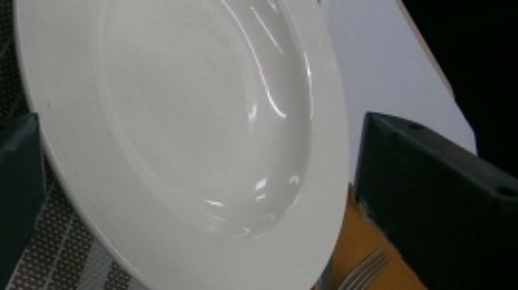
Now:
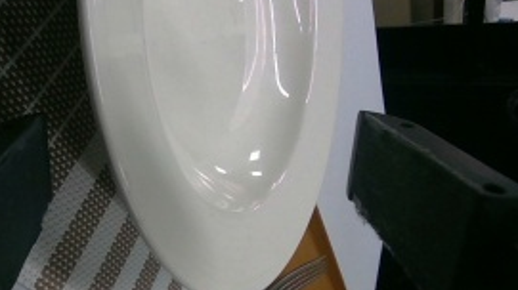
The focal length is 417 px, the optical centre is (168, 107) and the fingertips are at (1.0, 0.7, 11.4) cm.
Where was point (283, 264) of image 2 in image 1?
[315, 273]
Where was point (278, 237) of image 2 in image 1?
[303, 250]
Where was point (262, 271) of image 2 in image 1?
[290, 286]
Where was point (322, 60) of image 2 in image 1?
[316, 74]
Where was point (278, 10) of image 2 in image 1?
[254, 38]
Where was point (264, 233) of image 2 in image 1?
[285, 251]
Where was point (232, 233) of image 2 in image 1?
[247, 258]
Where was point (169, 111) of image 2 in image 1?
[153, 156]
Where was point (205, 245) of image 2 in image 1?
[216, 276]
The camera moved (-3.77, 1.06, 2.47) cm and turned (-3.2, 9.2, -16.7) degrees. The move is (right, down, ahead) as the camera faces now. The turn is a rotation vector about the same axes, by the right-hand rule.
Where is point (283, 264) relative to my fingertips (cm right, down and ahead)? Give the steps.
In image 1: (315, 273)
Lens distortion: small
Without the rotation = (315, 273) rotated by (3.2, -9.2, 16.7) degrees = (195, 266)
Parallax in x = 195 - 283 = -88 px
Pixels from centre = 195 - 168 = 27 px
Depth = (focal length * move right - pixels from centre * move ahead) / parallax = (417 * (-3.77) - 27 * 2.47) / (-88) = (-1572.09 - 66.69) / (-88) = -1638.78 / (-88) = 18.6 cm
Right of the camera = (x - centre x) * depth / focal length = (283 - 168) * 18.6 / 417 = 5.1 cm
Down from the camera = (y - centre y) * depth / focal length = (264 - 107) * 18.6 / 417 = 7.0 cm
From the fingertips = (right, down, depth) - fingertips = (5.1, 7.0, 18.6) - (1.0, 0.7, 11.4) = (4.1, 6.3, 7.2) cm
Between the fingers? no
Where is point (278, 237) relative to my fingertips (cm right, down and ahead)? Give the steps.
In image 1: (303, 250)
Lens distortion: small
Without the rotation = (303, 250) rotated by (3.2, -9.2, 16.7) degrees = (191, 242)
Parallax in x = 191 - 278 = -87 px
Pixels from centre = 191 - 168 = 23 px
Depth = (focal length * move right - pixels from centre * move ahead) / parallax = (417 * (-3.77) - 23 * 2.47) / (-87) = (-1572.09 - 56.81) / (-87) = -1628.9 / (-87) = 18.7 cm
Right of the camera = (x - centre x) * depth / focal length = (278 - 168) * 18.7 / 417 = 4.9 cm
Down from the camera = (y - centre y) * depth / focal length = (237 - 107) * 18.7 / 417 = 5.8 cm
From the fingertips = (right, down, depth) - fingertips = (4.9, 5.8, 18.7) - (1.0, 0.7, 11.4) = (3.9, 5.1, 7.3) cm
Between the fingers? no
